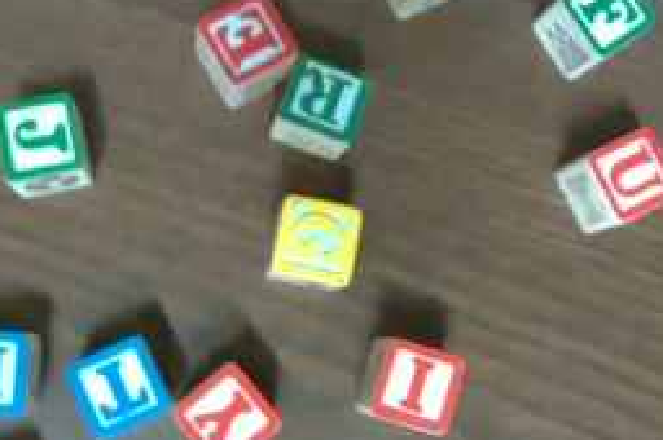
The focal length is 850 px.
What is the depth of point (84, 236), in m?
0.34
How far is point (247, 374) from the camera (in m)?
0.34
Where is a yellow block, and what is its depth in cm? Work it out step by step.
Position in the image: (319, 234)
Opposite edges: (309, 282), (324, 204)
Apparent size = √((324 - 309)² + (282 - 204)²) = 79 px
True size ≈ 3.0 cm
Depth = focal length × true size / apparent size = 850 × 3.0 / 79 = 32.3 cm
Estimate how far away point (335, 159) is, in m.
0.35
